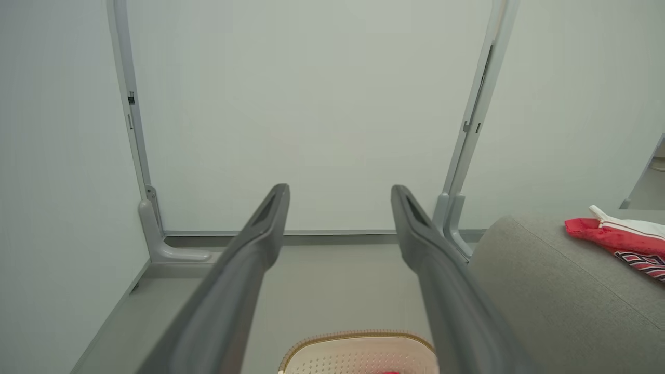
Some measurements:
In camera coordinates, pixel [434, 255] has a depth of 0.07 m.
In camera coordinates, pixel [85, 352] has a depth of 0.44 m.
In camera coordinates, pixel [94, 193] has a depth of 0.47 m.
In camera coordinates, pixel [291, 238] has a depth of 0.96 m.
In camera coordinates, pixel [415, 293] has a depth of 0.76 m.
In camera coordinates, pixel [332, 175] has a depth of 0.82 m.
